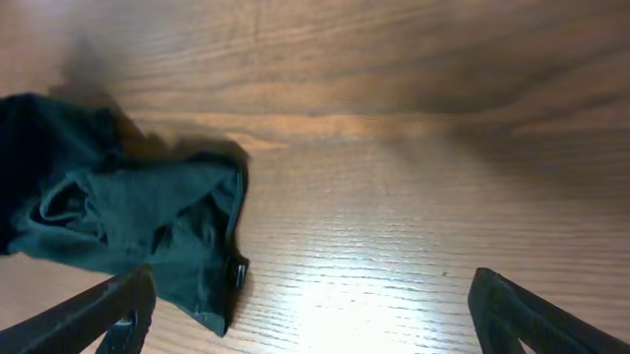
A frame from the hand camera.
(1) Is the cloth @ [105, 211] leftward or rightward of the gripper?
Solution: Left!
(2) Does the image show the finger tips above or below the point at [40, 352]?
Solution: Above
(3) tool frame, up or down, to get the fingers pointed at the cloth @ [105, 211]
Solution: Down
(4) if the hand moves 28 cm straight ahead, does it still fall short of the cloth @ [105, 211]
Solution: no
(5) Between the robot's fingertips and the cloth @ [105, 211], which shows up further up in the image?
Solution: The cloth @ [105, 211]
